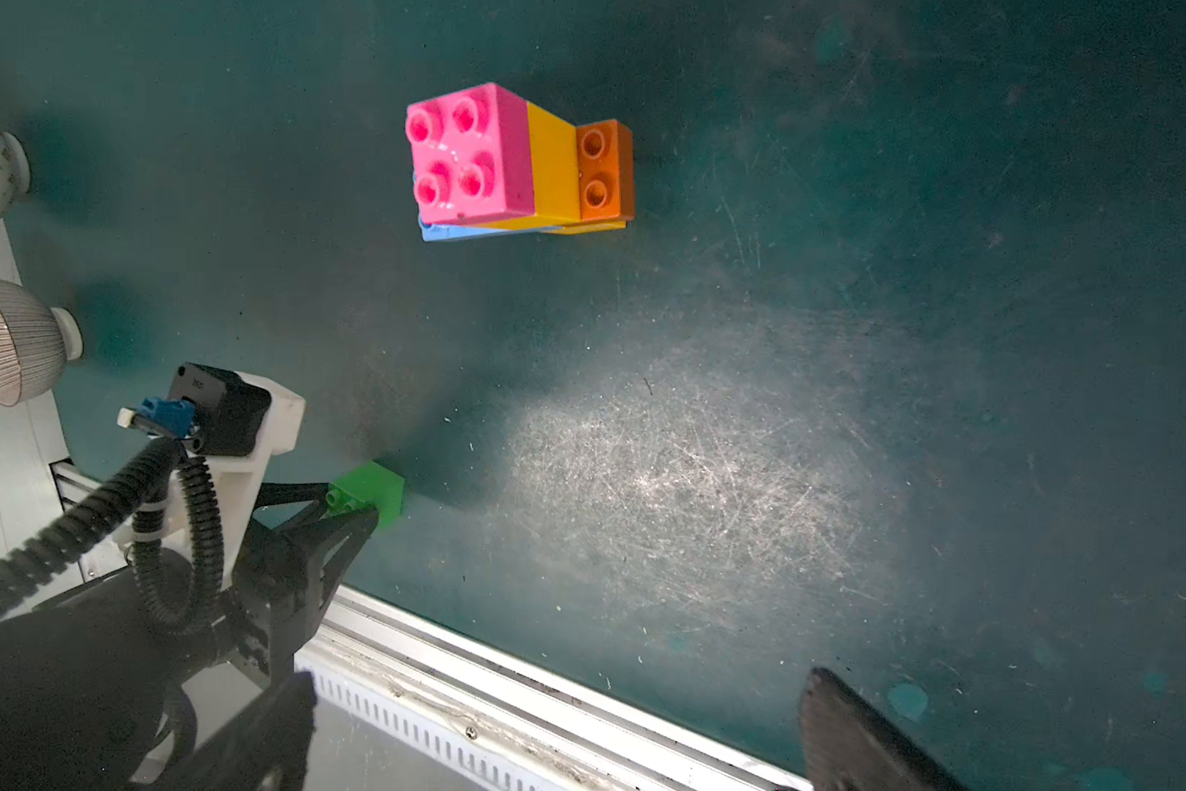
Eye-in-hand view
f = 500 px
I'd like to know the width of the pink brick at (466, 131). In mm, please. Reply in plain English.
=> The real-world width of the pink brick at (466, 131) is close to 36 mm.
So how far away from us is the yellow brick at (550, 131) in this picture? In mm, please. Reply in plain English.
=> Measured from the camera, the yellow brick at (550, 131) is 168 mm away.
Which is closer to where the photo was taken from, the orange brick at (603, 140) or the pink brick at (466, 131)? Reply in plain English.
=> Between the orange brick at (603, 140) and the pink brick at (466, 131), the one more in the foreground is the pink brick.
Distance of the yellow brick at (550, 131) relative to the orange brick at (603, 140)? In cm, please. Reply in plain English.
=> The yellow brick at (550, 131) lies at a distance from the orange brick at (603, 140) of about 2.3 cm.
